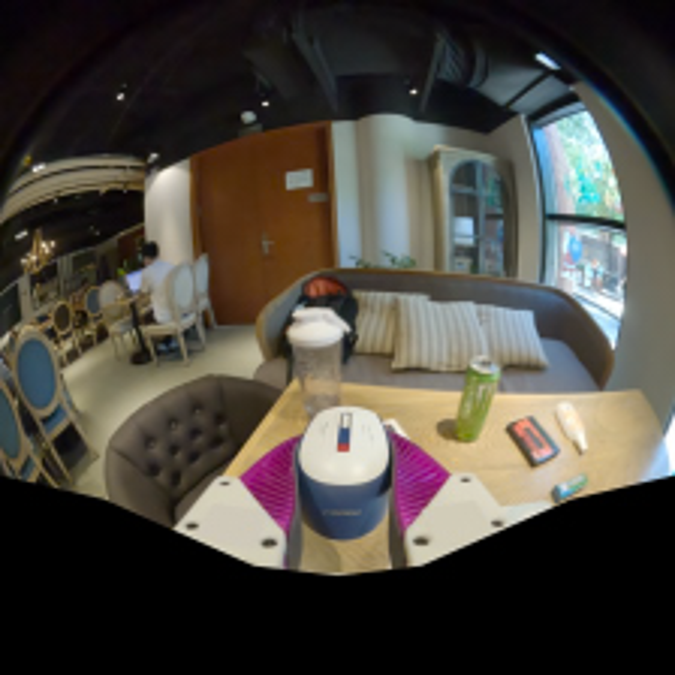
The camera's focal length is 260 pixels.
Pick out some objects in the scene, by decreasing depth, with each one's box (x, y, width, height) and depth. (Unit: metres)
1. glass display cabinet: [431, 148, 84, 129], 2.046 m
2. black backpack: [280, 274, 79, 109], 1.543 m
3. striped pillow: [353, 289, 48, 67], 1.299 m
4. striped pillow: [392, 295, 96, 76], 1.153 m
5. striped pillow: [476, 304, 72, 64], 1.088 m
6. dark tufted armchair: [105, 377, 175, 150], 0.642 m
7. clear plastic bottle: [289, 307, 61, 112], 0.433 m
8. black and red box: [506, 416, 54, 51], 0.378 m
9. green beverage can: [455, 356, 45, 87], 0.364 m

